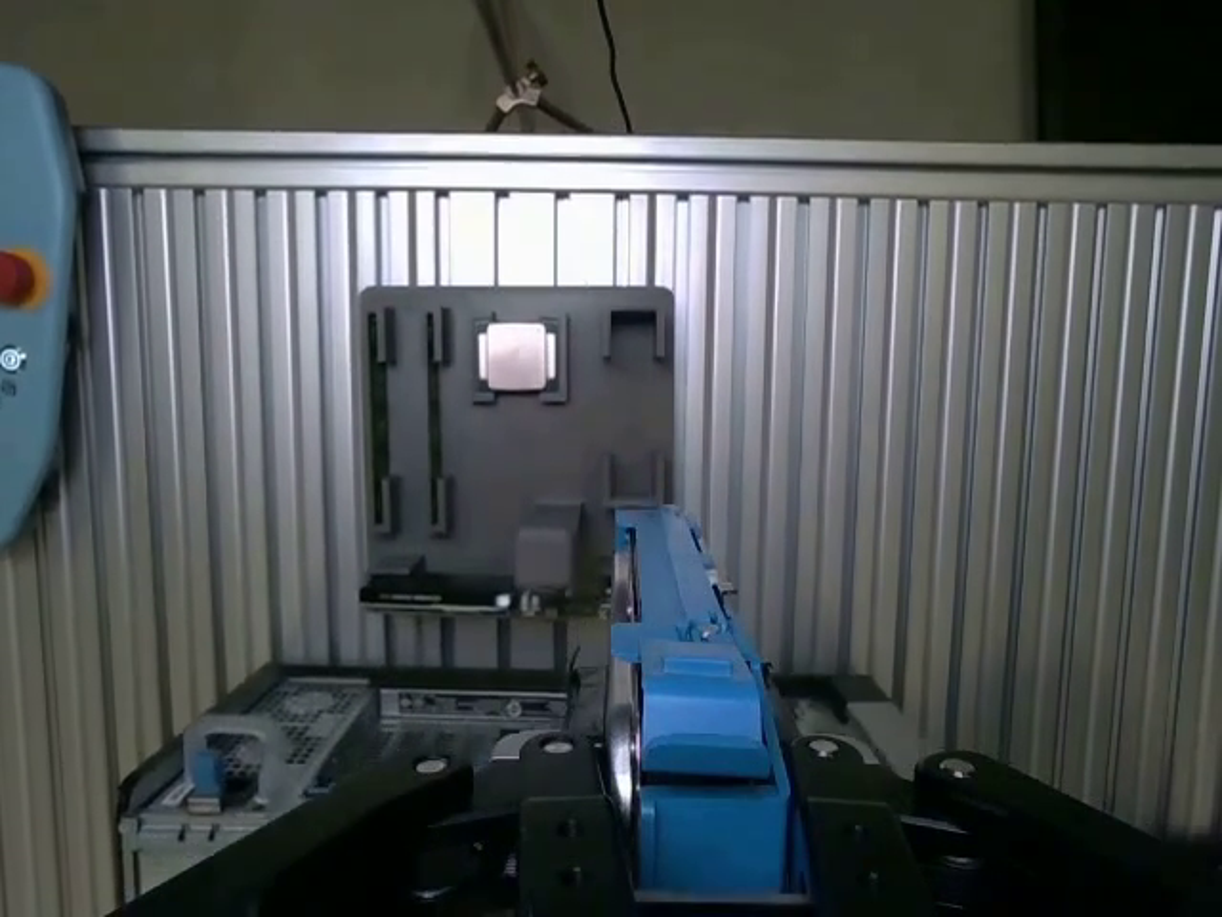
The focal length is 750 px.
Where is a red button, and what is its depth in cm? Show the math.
Position in the image: (20, 281)
Edges: (18, 255), (18, 304)
Apparent size = 304 - 255 = 49 px
True size ≈ 2.9 cm
Distance from the camera = focal length · true size / apparent size = 750 · 2.9 / 49 = 44.4 cm
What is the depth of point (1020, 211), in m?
0.496
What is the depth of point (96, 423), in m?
0.503
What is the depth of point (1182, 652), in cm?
52.9
